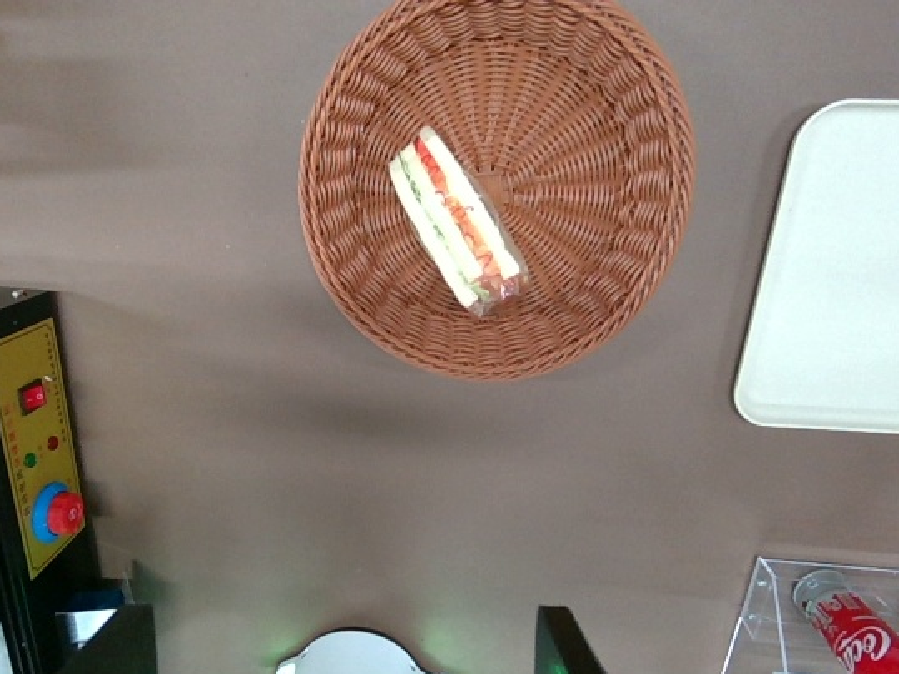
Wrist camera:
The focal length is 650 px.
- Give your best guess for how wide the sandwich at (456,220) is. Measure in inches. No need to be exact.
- approx. 2 in
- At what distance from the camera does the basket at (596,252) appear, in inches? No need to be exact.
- approx. 21 in
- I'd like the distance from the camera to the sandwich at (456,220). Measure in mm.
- approx. 459 mm
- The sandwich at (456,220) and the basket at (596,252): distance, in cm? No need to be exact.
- approx. 14 cm
